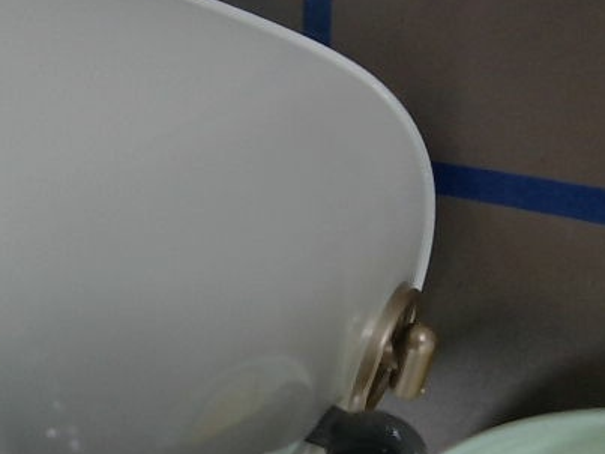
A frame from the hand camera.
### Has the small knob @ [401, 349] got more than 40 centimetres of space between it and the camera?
no

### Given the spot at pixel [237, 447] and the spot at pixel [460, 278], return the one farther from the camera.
the spot at pixel [460, 278]

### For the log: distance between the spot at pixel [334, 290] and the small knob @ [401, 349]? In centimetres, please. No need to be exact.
4 centimetres

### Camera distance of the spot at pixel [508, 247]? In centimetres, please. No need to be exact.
21 centimetres

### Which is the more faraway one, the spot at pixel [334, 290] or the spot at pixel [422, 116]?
the spot at pixel [422, 116]

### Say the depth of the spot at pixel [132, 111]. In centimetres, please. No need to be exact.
14 centimetres

